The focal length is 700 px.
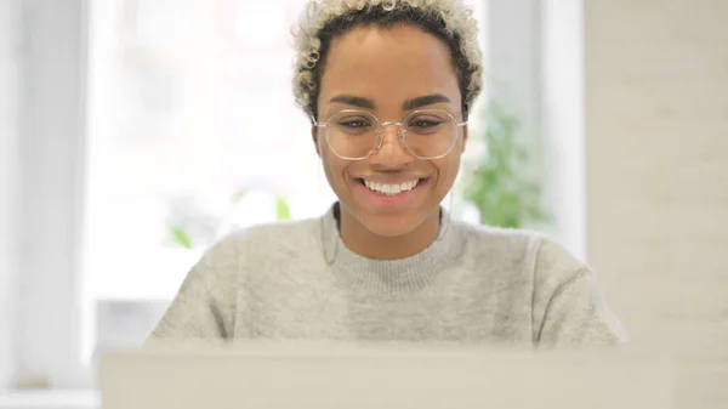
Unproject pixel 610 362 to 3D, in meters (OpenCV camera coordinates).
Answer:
(0.14, 0.09, 0.39)

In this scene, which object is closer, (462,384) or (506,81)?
(462,384)

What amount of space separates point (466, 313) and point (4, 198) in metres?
1.46

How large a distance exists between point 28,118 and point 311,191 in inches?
33.4

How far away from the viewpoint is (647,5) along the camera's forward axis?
1767mm

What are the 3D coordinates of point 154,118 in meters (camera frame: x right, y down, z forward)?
(-0.66, -0.27, 2.20)

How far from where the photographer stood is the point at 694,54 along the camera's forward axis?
175 centimetres

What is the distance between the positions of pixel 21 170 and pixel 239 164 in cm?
63

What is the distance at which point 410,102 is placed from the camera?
862 millimetres

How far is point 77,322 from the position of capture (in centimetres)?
206

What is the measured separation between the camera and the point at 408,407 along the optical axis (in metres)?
0.39

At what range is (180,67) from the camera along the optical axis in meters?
2.18

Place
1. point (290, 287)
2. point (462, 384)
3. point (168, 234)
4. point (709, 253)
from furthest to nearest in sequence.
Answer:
point (168, 234) > point (709, 253) > point (290, 287) > point (462, 384)

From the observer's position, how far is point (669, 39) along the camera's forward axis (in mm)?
1762

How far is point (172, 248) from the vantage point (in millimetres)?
2184

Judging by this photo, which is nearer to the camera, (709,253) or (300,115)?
(709,253)

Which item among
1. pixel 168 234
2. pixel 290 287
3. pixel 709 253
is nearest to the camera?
pixel 290 287

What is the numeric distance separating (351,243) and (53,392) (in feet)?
4.54

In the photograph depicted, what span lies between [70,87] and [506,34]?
1300mm

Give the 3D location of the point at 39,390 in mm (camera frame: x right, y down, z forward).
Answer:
(-934, 534, 2018)

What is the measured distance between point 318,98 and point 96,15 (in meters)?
1.41

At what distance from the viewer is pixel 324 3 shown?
961mm

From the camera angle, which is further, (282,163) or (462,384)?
(282,163)
